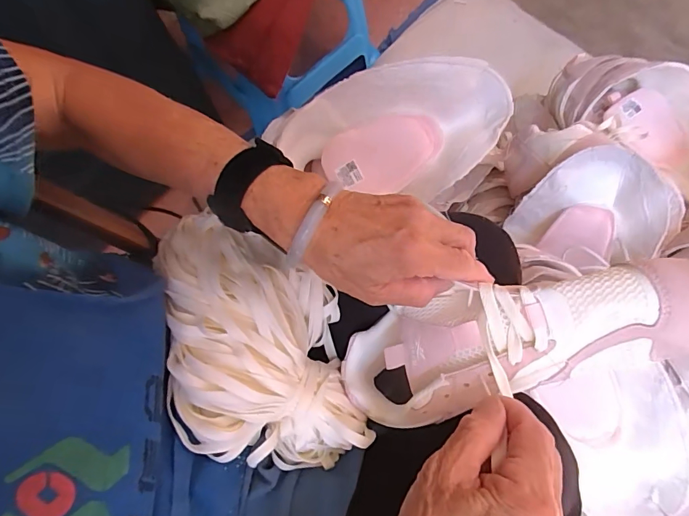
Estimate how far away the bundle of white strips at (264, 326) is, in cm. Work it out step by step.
Endpoints: (254, 233), (254, 468)
Physical size ~ 18.5 cm
Apparent size = 468 - 233 = 235 px
Focal length ~ 430 px
Depth = focal length * physical size / apparent size = 430 * 18.5 / 235 = 33.9 cm
